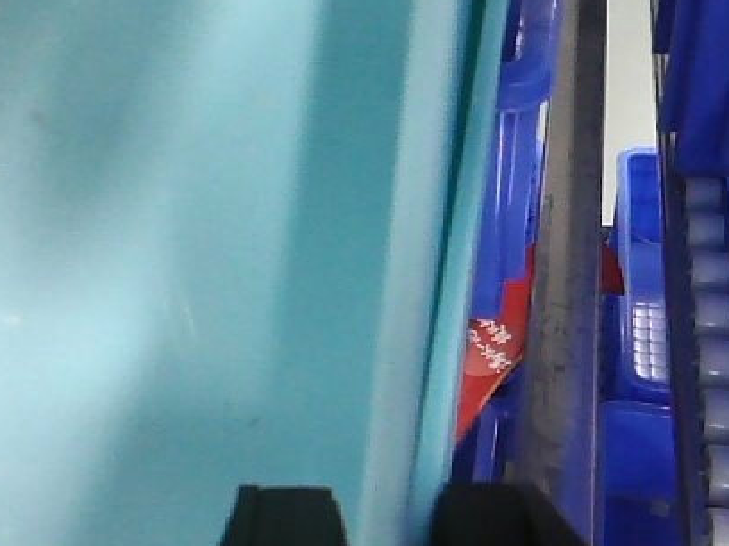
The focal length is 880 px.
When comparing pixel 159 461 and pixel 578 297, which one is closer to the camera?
pixel 159 461

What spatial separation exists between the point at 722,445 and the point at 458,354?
14.12 inches

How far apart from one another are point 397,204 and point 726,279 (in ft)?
1.475

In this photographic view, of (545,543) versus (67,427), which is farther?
(67,427)

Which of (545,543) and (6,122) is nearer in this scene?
(545,543)

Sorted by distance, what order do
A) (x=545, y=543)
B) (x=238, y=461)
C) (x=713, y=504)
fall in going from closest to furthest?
(x=545, y=543)
(x=238, y=461)
(x=713, y=504)

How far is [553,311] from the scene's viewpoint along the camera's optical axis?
440 millimetres

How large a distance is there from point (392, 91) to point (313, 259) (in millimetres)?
51

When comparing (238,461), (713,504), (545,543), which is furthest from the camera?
(713,504)

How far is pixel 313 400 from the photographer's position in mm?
207

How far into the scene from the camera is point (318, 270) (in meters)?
0.216

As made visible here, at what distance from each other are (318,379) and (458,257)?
2.53 inches

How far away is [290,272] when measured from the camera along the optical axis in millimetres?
216

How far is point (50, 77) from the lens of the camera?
0.239m

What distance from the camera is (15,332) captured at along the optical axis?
0.718 ft

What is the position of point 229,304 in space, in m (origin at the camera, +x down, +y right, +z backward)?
(0.008, -0.032, -0.214)

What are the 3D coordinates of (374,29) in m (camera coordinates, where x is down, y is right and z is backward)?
(-0.065, 0.003, -0.238)

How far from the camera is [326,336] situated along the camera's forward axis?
21.2 centimetres

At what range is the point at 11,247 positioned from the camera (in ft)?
0.738

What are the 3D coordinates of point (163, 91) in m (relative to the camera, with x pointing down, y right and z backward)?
(-0.048, -0.053, -0.238)

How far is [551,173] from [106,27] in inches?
12.71

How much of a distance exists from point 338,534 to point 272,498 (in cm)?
1.1

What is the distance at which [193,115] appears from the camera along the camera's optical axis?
23.4cm
